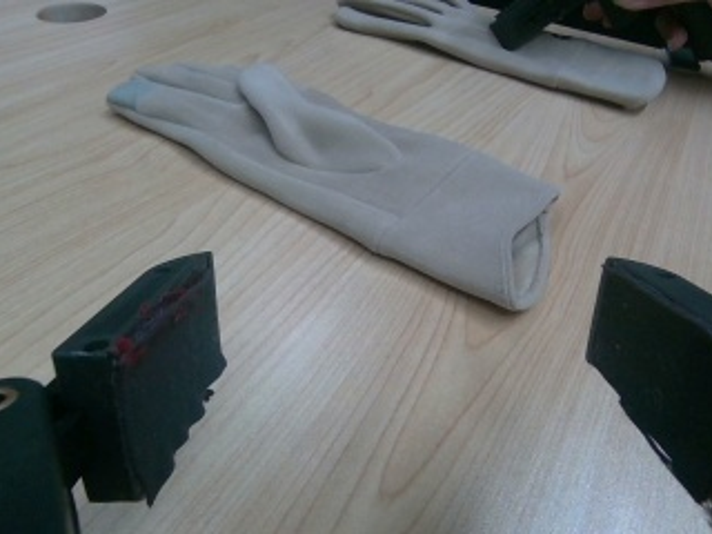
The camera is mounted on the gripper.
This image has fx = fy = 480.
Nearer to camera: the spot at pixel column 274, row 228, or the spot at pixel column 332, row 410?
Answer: spot at pixel column 332, row 410
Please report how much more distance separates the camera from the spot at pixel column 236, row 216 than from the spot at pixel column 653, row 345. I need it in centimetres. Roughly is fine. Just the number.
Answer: 12
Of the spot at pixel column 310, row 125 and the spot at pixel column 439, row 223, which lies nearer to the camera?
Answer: spot at pixel column 439, row 223
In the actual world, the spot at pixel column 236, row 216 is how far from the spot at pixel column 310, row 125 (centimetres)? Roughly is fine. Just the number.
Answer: 7
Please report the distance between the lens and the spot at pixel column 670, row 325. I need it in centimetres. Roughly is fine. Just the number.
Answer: 8
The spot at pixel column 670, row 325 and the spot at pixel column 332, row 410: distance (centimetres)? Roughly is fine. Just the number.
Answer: 9
